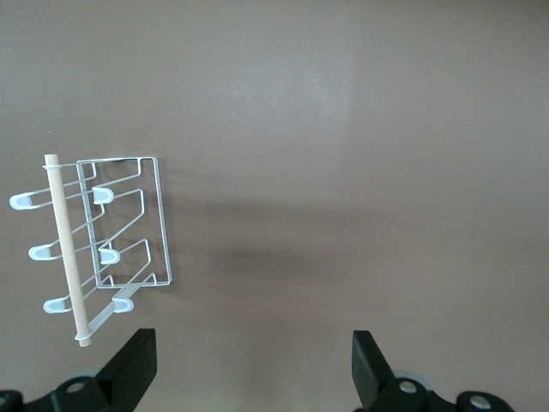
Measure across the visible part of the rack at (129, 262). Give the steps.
True span ≈ 20.1 cm
Edges: (28, 254), (166, 238)
Span in pixels = √((166 - 28)² + (254 - 238)²) = 139 px
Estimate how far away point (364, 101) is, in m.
0.534
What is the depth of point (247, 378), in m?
0.646
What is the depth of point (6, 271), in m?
0.599
